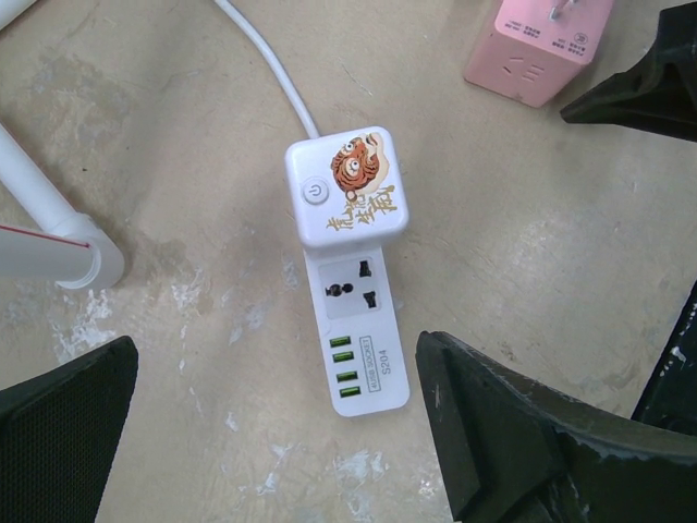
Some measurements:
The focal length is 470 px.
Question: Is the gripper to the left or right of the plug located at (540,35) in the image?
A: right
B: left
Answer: B

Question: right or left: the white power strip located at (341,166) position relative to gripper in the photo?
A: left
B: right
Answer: B

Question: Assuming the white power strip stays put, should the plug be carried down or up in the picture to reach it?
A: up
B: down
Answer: B

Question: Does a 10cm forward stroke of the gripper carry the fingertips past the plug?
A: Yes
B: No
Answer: B

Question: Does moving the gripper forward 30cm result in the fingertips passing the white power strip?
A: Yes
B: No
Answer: A

